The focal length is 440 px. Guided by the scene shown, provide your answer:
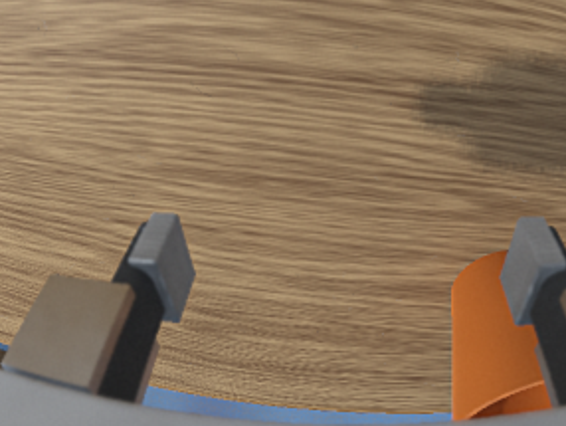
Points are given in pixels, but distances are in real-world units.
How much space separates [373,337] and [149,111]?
0.18m

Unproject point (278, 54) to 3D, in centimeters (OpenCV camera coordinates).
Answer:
(-0.3, -5.9, 15.8)

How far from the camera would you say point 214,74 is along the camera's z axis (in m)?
0.17

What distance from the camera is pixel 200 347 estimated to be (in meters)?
0.29

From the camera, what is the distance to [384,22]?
14.5 cm

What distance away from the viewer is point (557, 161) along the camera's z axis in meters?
0.17

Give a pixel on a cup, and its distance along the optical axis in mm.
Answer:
(491, 347), 164 mm

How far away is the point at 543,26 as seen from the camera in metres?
0.13

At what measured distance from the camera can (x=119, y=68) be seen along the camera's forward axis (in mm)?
170

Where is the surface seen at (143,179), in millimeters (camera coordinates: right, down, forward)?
(-67, -15, 205)

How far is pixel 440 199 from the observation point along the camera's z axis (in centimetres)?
19.0

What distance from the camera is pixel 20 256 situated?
262 mm
